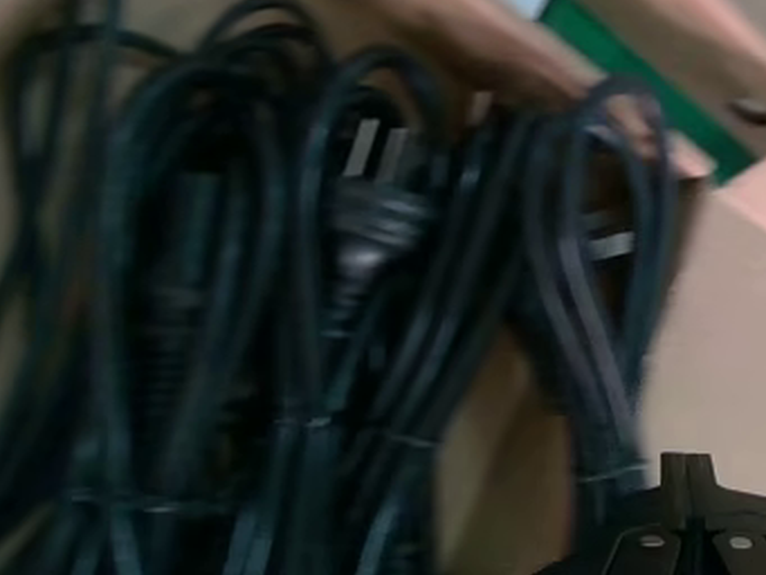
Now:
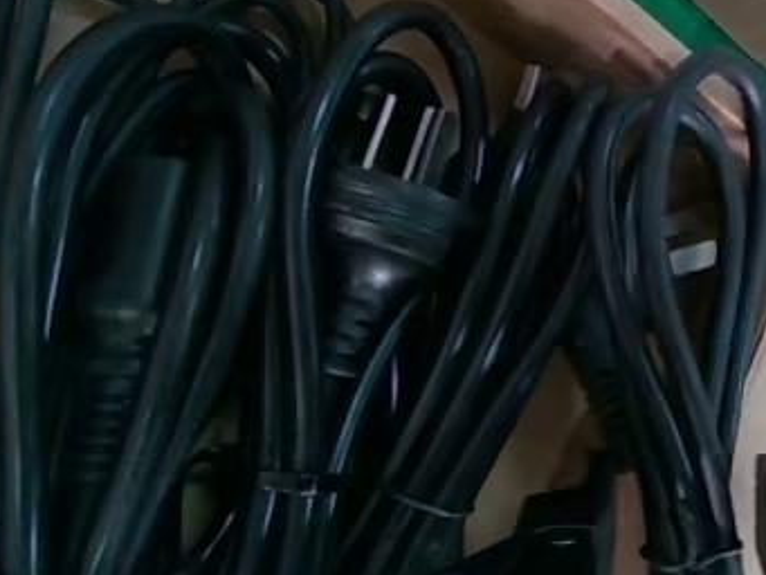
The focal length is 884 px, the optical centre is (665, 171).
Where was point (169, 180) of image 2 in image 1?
[206, 191]
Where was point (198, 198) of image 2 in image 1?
[228, 203]
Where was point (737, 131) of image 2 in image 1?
[645, 139]
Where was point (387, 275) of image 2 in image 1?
[372, 257]
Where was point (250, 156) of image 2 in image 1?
[265, 170]
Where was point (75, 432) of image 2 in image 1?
[143, 380]
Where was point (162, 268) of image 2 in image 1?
[202, 257]
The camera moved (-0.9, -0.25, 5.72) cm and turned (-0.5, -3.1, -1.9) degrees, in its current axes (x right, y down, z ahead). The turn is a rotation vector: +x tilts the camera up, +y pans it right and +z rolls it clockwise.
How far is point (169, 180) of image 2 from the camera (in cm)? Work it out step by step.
Match in image 1: (206, 191)
Lens distortion: small
Corrected for the turn = (206, 191) rotated by (0.5, 3.1, 1.9) degrees = (265, 169)
Parallax in x = 265 - 169 = 96 px
Pixels from centre = 265 - 665 = -400 px
Depth = (focal length * move right - pixels from centre * move ahead) / parallax = (884 * (-0.9) - (-400) * 5.72) / 96 = (-795.6 - (-2288)) / 96 = 1492.4 / 96 = 15.5 cm
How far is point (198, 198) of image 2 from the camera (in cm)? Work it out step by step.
Match in image 1: (228, 203)
Lens distortion: small
Corrected for the turn = (228, 203) rotated by (0.5, 3.1, 1.9) degrees = (285, 181)
Parallax in x = 285 - 198 = 87 px
Pixels from centre = 285 - 665 = -380 px
Depth = (focal length * move right - pixels from centre * move ahead) / parallax = (884 * (-0.9) - (-380) * 5.72) / 87 = (-795.6 - (-2173.6)) / 87 = 1378 / 87 = 15.8 cm
